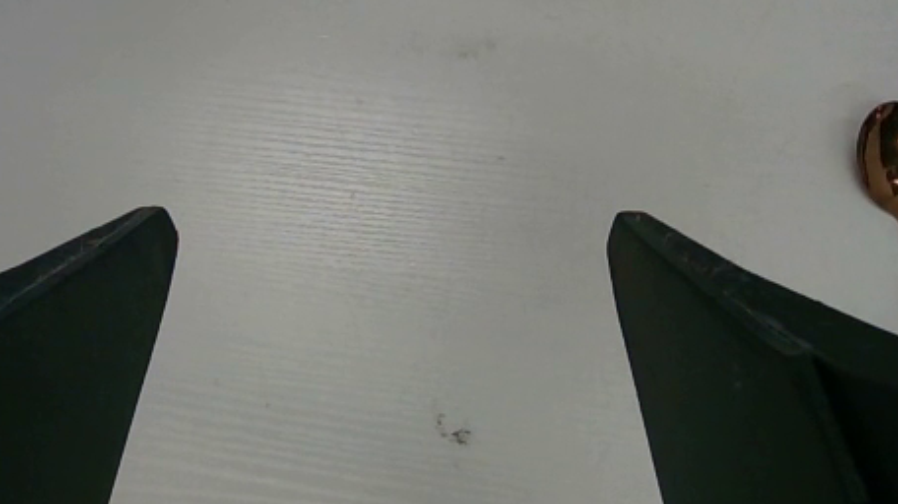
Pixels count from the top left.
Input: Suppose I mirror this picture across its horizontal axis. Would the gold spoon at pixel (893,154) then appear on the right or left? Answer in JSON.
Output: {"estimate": "right"}
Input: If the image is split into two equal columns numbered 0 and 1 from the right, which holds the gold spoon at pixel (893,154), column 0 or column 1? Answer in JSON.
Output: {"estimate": "column 0"}
